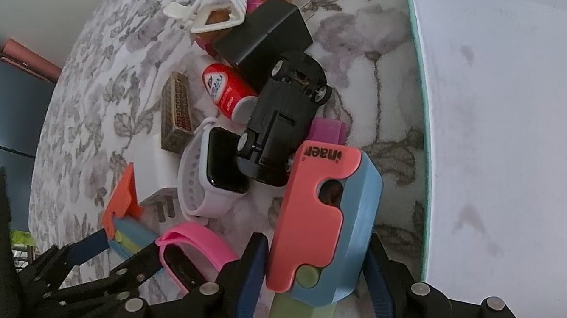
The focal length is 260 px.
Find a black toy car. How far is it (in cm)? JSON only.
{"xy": [291, 97], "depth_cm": 13.0}
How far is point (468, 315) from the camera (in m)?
0.064
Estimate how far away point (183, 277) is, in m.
0.137
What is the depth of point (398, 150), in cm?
13.3
